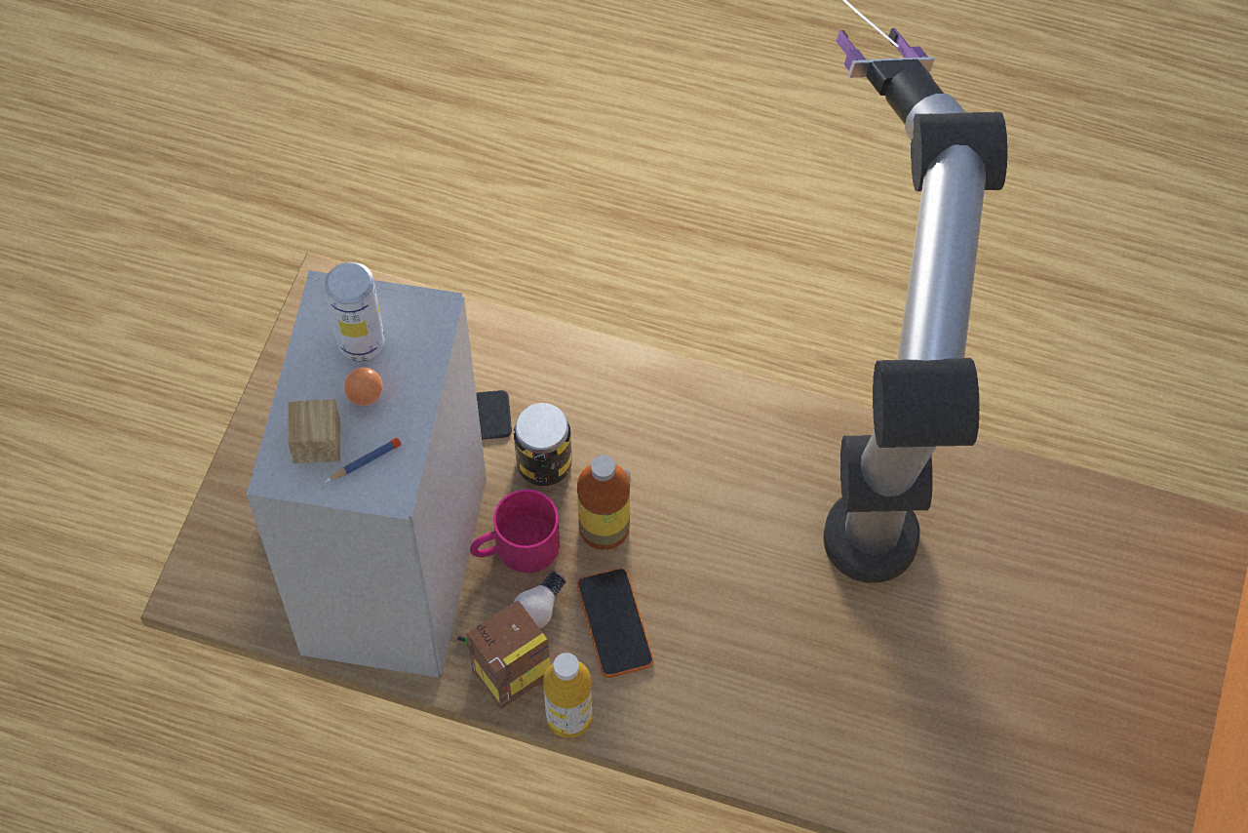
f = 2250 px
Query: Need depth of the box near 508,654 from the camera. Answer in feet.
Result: 9.0 ft
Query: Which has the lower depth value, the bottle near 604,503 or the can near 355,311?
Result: the can
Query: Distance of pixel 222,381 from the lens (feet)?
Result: 13.0 ft
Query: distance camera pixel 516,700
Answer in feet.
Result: 9.3 ft
